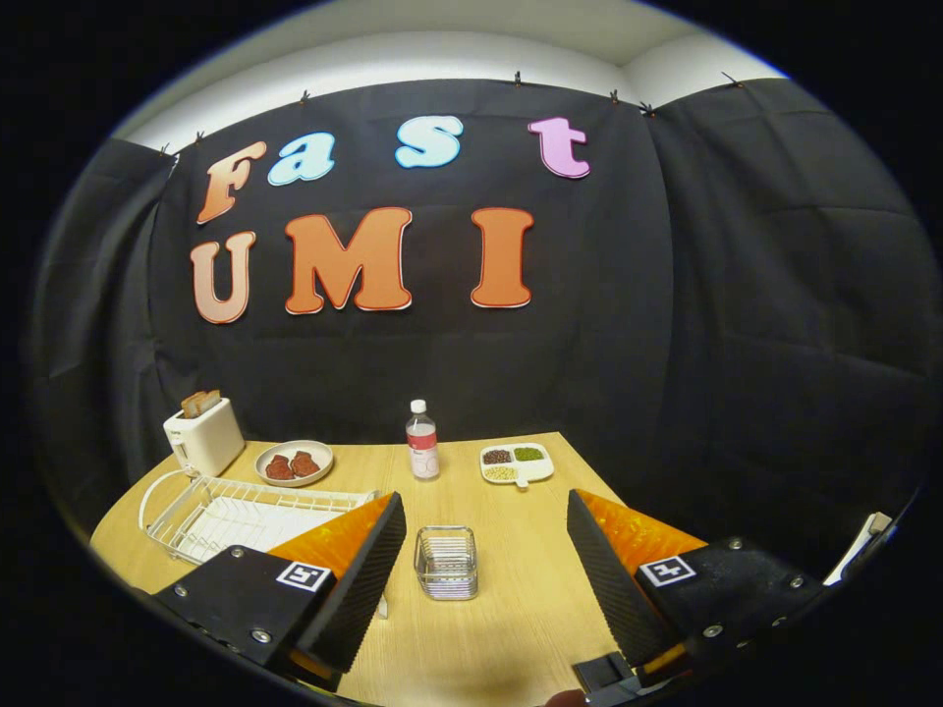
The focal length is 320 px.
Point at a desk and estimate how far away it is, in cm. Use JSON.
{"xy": [523, 600], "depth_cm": 29.9}
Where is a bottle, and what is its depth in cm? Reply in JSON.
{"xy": [421, 441], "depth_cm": 58.4}
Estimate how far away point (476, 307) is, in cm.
79.0
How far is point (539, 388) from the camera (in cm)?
86.7
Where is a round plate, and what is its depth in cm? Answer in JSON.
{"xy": [295, 462], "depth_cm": 61.4}
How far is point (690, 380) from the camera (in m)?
0.773
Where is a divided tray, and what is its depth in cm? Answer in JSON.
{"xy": [516, 463], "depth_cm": 64.7}
